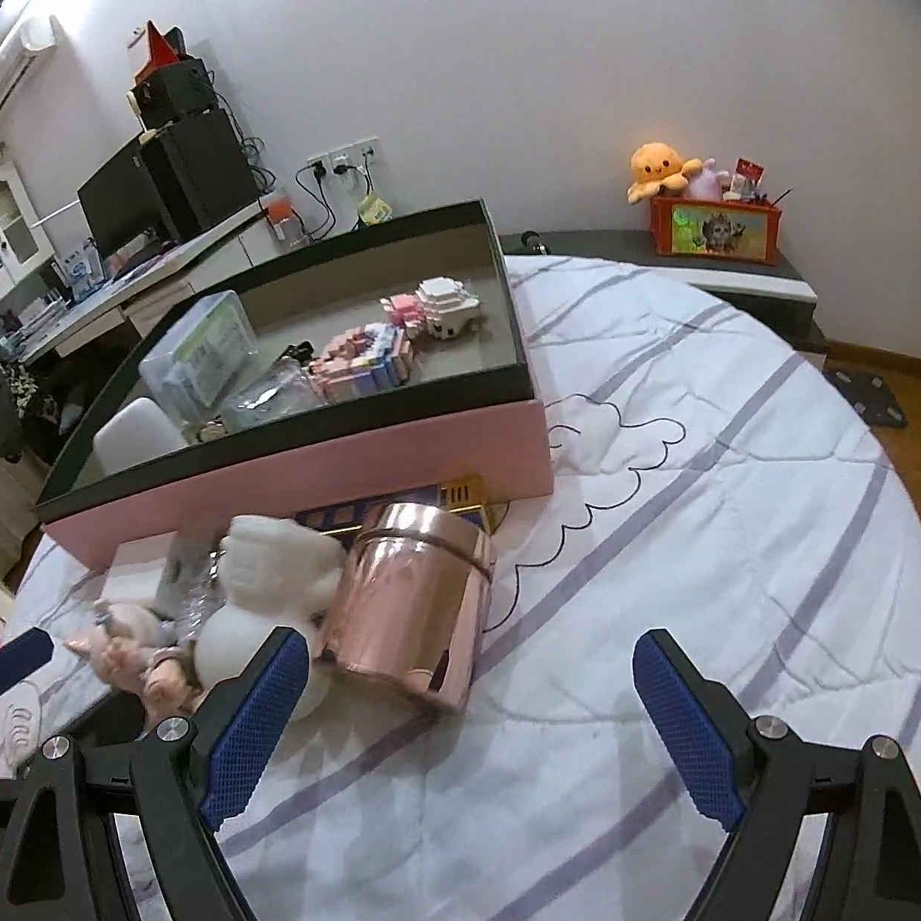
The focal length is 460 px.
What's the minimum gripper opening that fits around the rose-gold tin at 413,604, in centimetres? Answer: Side to side, the width of the rose-gold tin at 413,604 is about 4.2 cm.
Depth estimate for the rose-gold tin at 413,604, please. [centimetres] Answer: Relative to the camera, the rose-gold tin at 413,604 sits at a depth of 11.7 cm.
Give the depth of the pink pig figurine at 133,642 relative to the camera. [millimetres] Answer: Along the camera's viewing axis, the pink pig figurine at 133,642 is 136 mm out.
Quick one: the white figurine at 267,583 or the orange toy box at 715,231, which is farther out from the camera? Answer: As for the orange toy box at 715,231 and the white figurine at 267,583, the farther away is the orange toy box.
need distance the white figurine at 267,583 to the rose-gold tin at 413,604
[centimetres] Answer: Straight-line distance, the white figurine at 267,583 to the rose-gold tin at 413,604: 4.7 cm.
